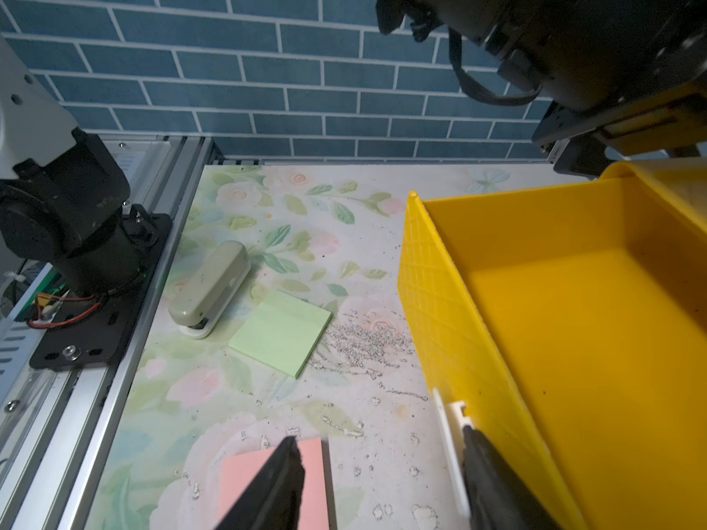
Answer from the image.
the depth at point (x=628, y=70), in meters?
0.119 m

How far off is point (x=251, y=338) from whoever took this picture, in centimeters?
31.3 cm

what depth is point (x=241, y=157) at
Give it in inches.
23.3 in

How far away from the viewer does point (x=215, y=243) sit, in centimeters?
40.5 cm

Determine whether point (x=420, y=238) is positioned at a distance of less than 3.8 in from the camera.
No

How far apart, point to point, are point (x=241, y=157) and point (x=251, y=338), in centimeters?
39.9 cm

